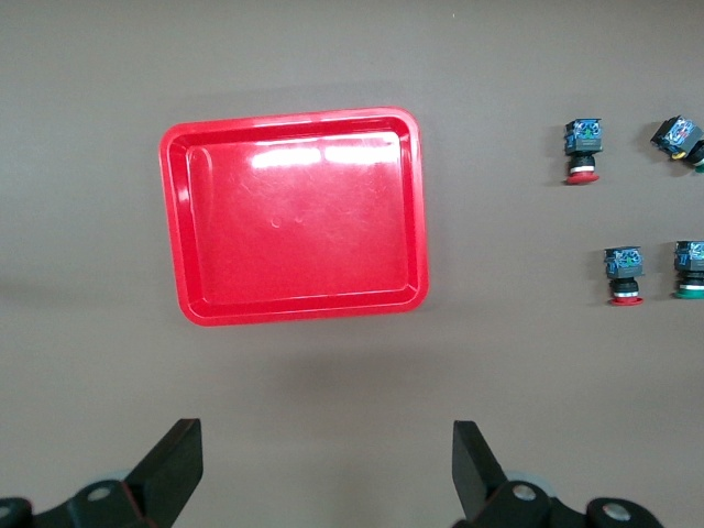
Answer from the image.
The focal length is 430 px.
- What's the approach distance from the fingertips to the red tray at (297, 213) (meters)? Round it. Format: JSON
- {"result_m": 0.42}
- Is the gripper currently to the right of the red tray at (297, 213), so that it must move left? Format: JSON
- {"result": true}
